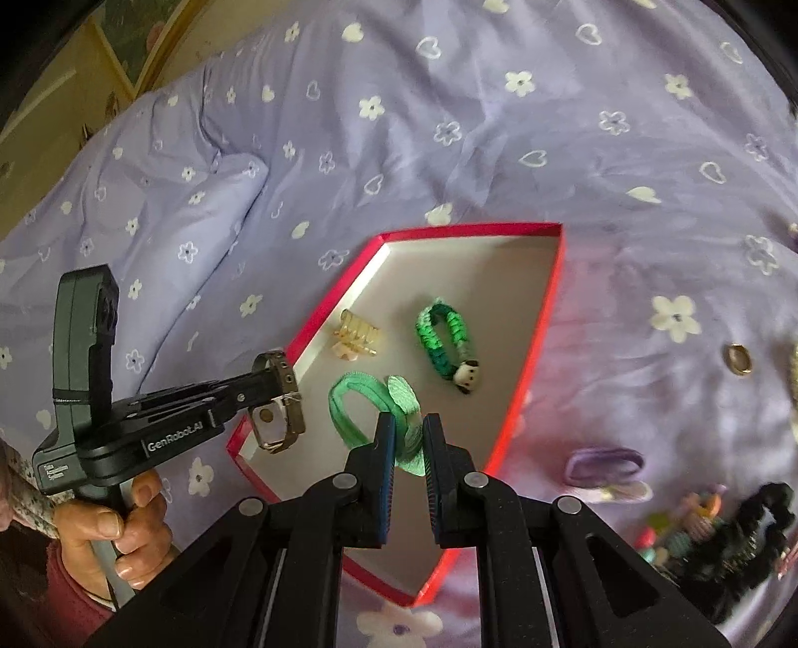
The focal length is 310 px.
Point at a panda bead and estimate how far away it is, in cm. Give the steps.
Location: (467, 377)
Opposite edges: (458, 389), (477, 361)
Apparent span = sqrt((477 - 458)^2 + (389 - 361)^2) = 34 px
Actual span: about 2.2 cm
Distance = focal length * actual span / apparent span = 310 * 2.2 / 34 = 20.1 cm
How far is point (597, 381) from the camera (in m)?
0.16
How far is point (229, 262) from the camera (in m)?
0.54
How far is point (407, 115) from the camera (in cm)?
38.0
